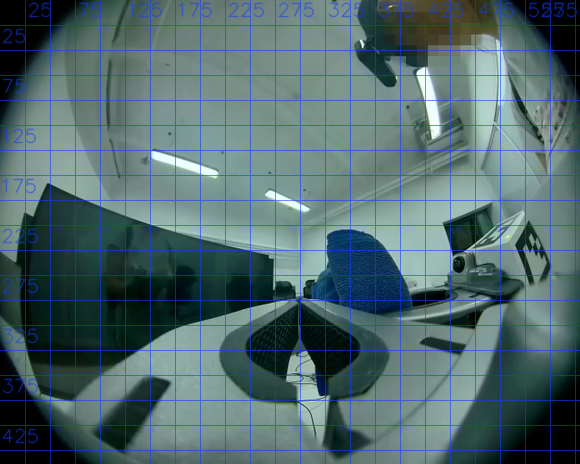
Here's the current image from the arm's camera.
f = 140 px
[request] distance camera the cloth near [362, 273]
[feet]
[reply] 0.3 ft
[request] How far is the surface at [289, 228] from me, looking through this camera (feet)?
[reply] 13.8 ft
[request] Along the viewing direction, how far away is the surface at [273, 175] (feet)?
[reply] 9.5 ft
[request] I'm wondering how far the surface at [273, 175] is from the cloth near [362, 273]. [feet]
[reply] 10.2 ft
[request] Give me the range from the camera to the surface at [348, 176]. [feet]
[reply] 9.9 ft
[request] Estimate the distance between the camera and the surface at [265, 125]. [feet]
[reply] 6.2 ft
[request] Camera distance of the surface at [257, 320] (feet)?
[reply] 0.2 ft
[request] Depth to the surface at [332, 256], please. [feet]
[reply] 0.4 ft
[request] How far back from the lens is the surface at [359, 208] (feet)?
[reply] 10.4 ft
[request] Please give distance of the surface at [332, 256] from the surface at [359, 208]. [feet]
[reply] 11.4 ft
